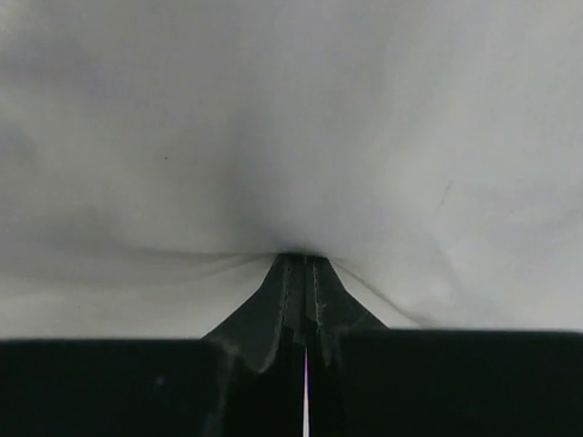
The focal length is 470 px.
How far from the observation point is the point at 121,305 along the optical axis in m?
0.150

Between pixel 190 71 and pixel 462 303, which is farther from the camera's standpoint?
pixel 462 303

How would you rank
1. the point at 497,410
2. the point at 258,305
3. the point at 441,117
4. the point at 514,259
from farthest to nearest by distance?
the point at 514,259 > the point at 441,117 > the point at 258,305 > the point at 497,410

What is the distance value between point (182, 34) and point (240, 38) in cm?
1.5

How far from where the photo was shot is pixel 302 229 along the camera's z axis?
151 mm

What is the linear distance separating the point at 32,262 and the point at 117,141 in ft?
0.144

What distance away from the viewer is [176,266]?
148mm

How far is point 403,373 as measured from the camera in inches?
1.30

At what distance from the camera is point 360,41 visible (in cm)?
13.2

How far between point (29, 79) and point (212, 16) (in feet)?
0.161

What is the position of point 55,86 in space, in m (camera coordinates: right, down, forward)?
(-0.061, -0.034, 0.122)

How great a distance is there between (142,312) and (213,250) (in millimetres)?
30

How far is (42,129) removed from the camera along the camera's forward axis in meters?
0.125

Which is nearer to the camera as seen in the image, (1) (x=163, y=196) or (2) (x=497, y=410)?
(2) (x=497, y=410)

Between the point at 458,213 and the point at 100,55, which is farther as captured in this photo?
the point at 458,213

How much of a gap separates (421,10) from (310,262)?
0.079 m

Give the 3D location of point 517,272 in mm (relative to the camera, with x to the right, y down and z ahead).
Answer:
(87, 21, 176)

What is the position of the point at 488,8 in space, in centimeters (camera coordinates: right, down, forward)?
(5.9, -6.3, 13.5)

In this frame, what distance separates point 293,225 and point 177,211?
36mm

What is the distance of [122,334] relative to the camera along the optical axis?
153 millimetres

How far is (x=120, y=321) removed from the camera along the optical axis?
15.1 cm

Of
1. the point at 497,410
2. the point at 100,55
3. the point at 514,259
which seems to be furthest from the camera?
the point at 514,259

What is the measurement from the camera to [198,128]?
0.435 ft
